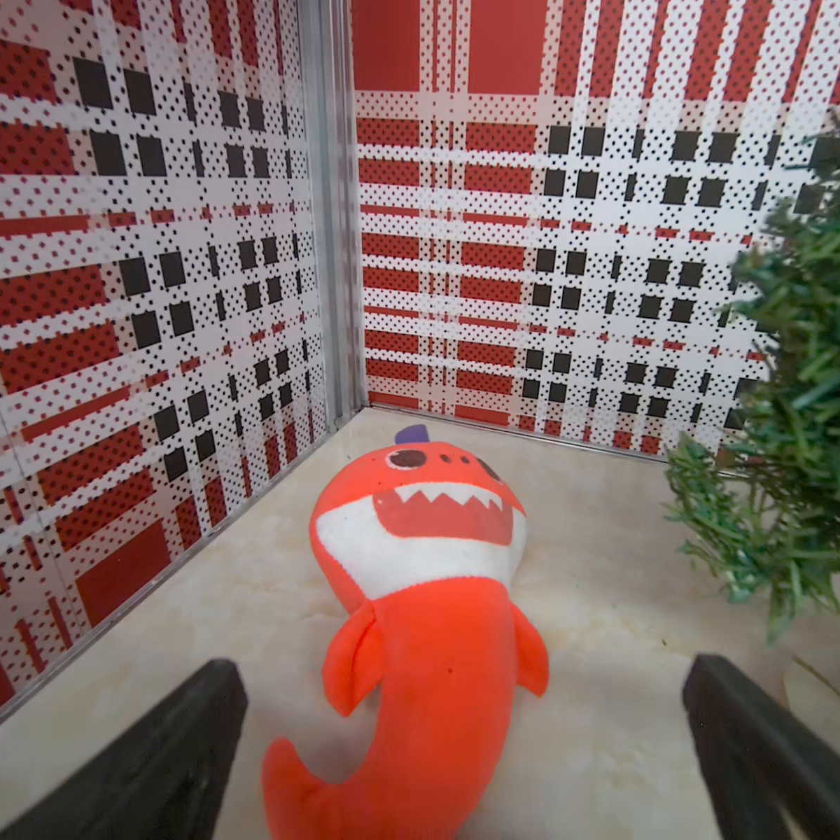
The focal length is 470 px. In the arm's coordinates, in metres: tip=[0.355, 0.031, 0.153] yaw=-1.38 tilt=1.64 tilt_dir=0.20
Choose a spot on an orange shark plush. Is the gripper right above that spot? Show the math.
Orange shark plush: pixel (423, 618)
Spot straight below the gripper: below the picture
Error right in the picture ≈ -0.014 m
Error up in the picture ≈ 0.095 m
Picture right, in the arm's axes = (cos(yaw), sin(yaw)) = (cos(-1.38), sin(-1.38)) = (0.190, -0.982)
Picture up, in the arm's axes = (-sin(yaw), cos(yaw)) = (0.982, 0.190)
Move = error right × picture right + error up × picture up = -0.014 × (0.190, -0.982) + 0.095 × (0.982, 0.190) = (0.091, 0.032) m
New position = tip + move = (0.355, 0.031) + (0.091, 0.032) = (0.446, 0.063) m
Length of the move = √(0.091² + 0.032²) = 0.096 m
Lined up (within 0.02 m)? 0.096 ≥ 0.02, so no
